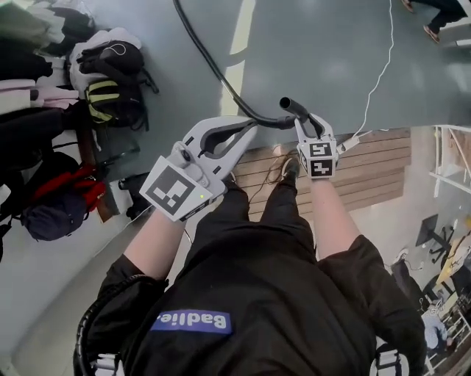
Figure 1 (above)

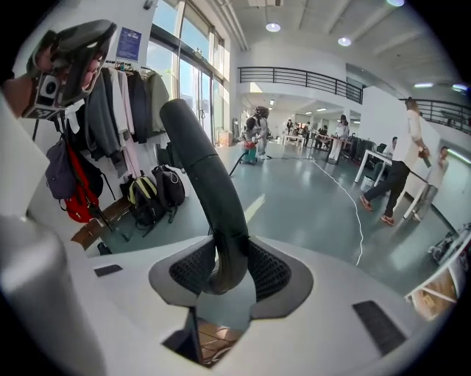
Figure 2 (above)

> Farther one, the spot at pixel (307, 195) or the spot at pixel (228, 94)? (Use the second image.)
the spot at pixel (228, 94)
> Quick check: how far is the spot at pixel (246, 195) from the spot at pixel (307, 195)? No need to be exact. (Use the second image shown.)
0.9 metres
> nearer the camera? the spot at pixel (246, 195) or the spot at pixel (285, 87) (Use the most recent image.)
the spot at pixel (246, 195)
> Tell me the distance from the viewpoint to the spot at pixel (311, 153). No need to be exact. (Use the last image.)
3.8 metres
